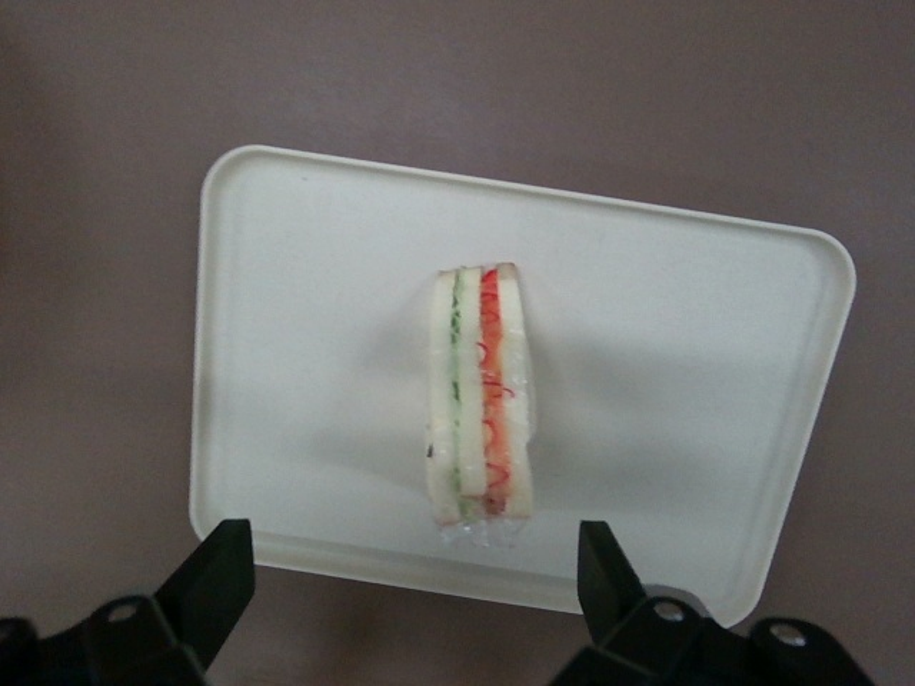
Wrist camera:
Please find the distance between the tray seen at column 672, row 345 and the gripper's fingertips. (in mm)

Something like 228 mm.

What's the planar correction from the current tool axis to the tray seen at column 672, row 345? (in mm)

It's 141 mm to the right and 26 mm up in the gripper's frame.

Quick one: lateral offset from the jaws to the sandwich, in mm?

Estimate: 24 mm to the right.

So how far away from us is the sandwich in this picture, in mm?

The camera is 268 mm from the sandwich.

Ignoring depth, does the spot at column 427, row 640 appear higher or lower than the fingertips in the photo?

The spot at column 427, row 640 is lower in the photo.

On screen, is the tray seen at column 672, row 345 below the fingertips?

No.

